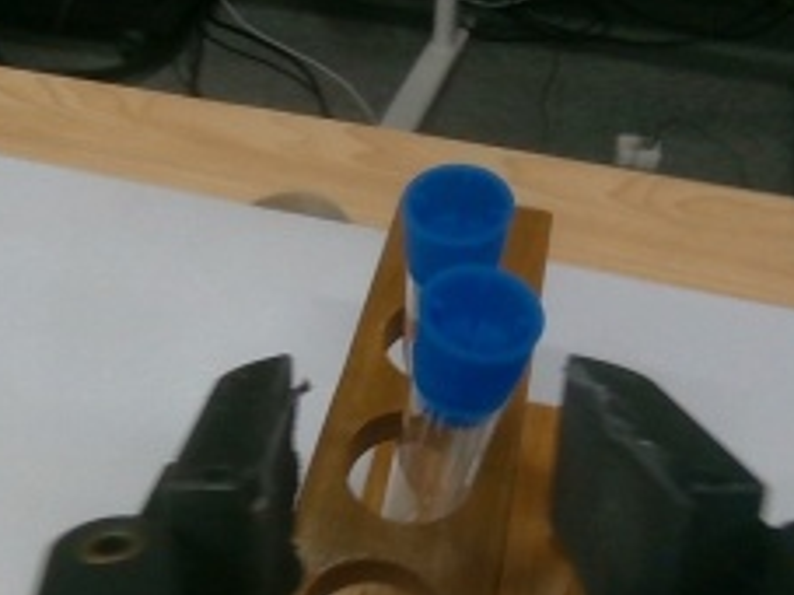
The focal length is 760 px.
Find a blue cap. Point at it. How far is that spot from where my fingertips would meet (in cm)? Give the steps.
Where the fingertips would meet: at (411, 425), depth ≈ 11.2 cm
Blue cap: at (480, 302), depth ≈ 9.9 cm
Ahead = object depth − fingertip depth = 9.9 − 11.2 = -1.3 cm
Right of the fingertips ≈ 0.8 cm
Down from the fingertips ≈ -1.7 cm
Distance = √(ahead² + right² + down²) = √((-1.3)² + 0.8² + (-1.7)²) = 2.3 cm
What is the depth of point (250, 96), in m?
1.537
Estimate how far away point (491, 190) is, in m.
0.114
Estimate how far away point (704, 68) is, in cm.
156.8
